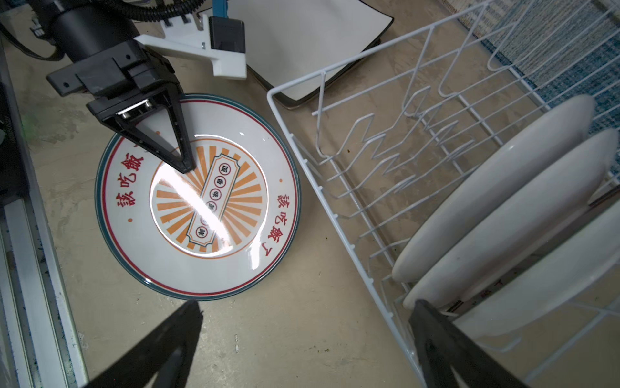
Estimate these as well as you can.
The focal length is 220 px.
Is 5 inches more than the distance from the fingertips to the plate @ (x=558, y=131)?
no
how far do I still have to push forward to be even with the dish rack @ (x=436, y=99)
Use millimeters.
315 millimeters from the fingertips.
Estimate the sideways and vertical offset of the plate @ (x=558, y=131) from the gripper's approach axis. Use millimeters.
The in-plane displacement from the gripper axis to the plate @ (x=558, y=131) amounts to 148 millimeters to the right and 60 millimeters up.
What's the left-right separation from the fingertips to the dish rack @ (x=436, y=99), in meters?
0.214 meters to the right to line up with the dish rack @ (x=436, y=99).
